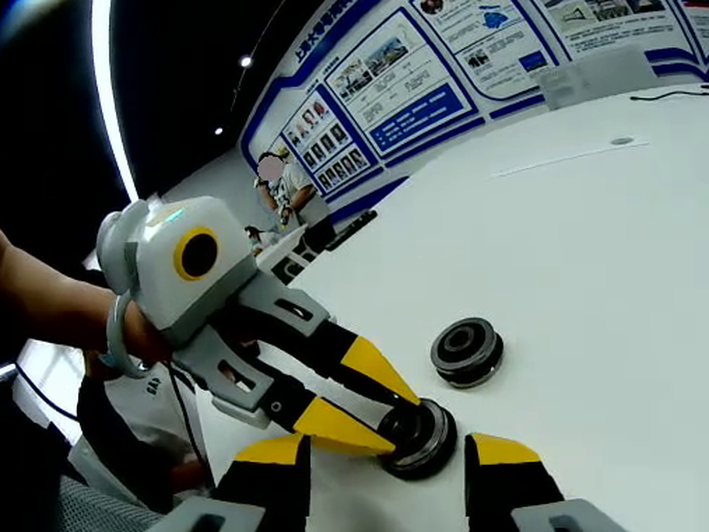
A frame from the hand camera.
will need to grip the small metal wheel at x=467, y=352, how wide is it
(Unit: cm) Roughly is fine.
4
